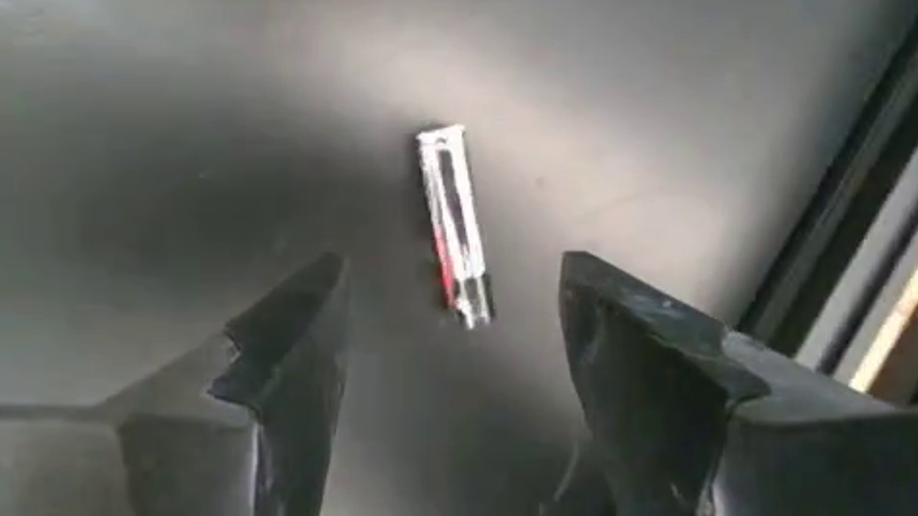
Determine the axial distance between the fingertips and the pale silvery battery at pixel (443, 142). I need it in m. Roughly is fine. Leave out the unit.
0.03

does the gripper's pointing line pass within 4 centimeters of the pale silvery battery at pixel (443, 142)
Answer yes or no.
Yes

